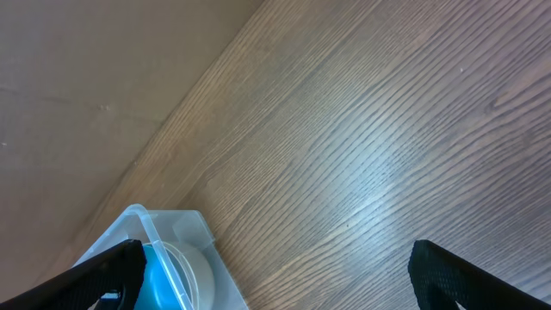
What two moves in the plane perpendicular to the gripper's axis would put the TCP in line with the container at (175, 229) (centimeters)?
17.5 centimeters to the left, 25.5 centimeters down.

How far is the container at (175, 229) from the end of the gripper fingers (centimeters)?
44.5 centimeters.

